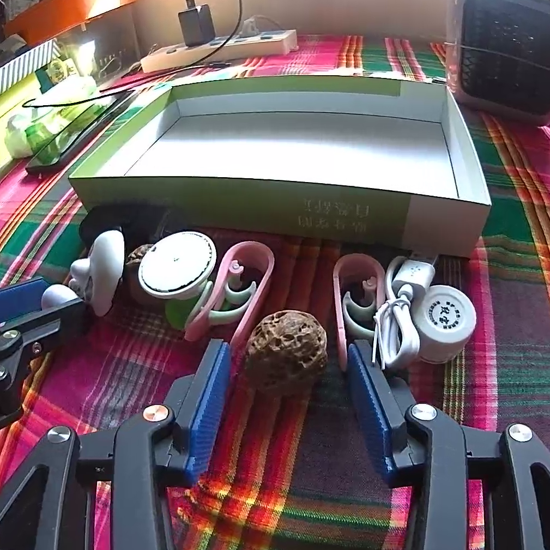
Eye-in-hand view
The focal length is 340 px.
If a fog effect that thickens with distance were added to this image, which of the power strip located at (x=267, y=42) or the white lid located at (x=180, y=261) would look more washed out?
the power strip
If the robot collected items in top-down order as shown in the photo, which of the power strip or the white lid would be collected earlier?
the power strip
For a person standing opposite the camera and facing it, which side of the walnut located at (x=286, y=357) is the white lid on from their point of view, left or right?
right
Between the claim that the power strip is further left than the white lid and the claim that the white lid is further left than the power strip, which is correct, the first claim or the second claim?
the second claim
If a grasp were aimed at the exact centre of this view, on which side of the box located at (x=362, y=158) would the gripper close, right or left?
left
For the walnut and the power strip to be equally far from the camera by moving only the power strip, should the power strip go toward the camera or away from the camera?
toward the camera
